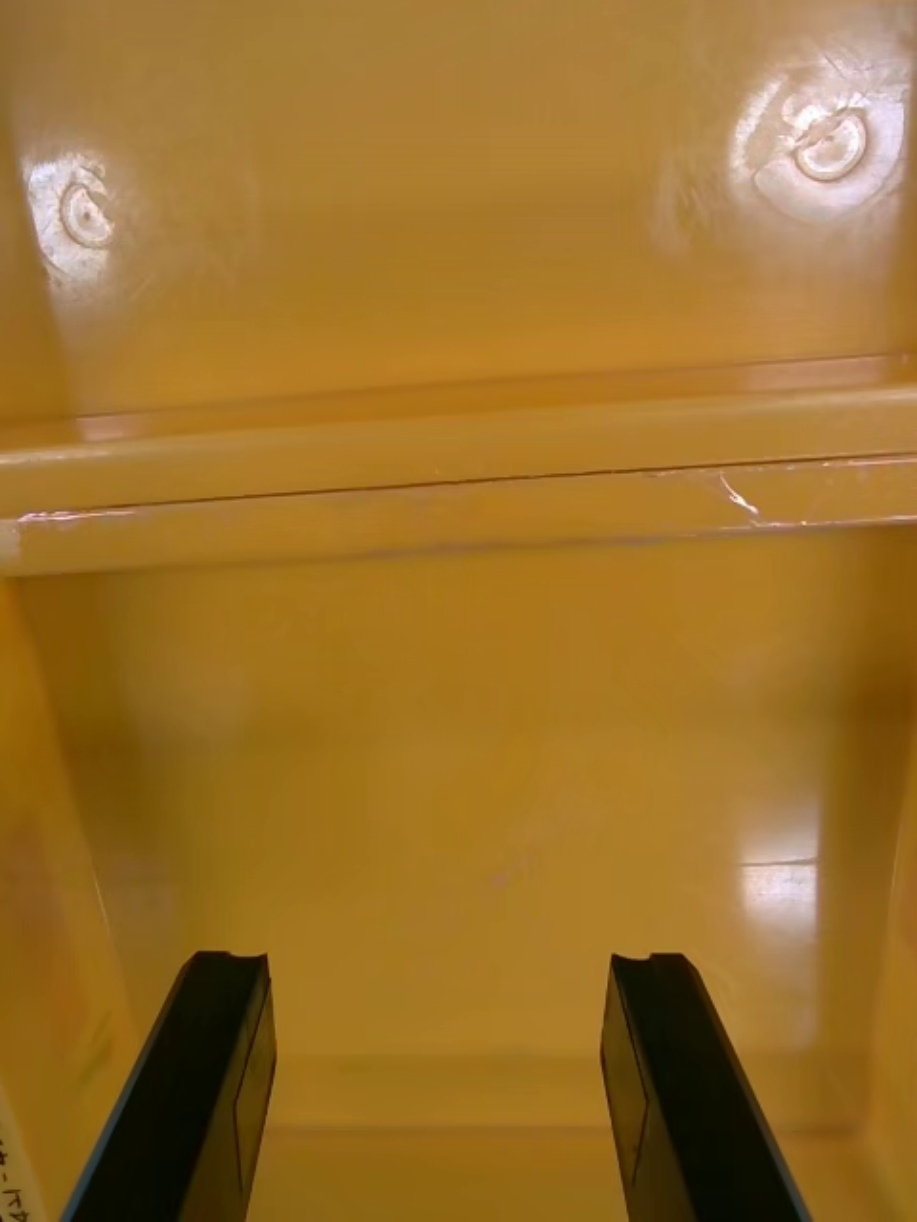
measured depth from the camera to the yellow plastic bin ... 173 mm
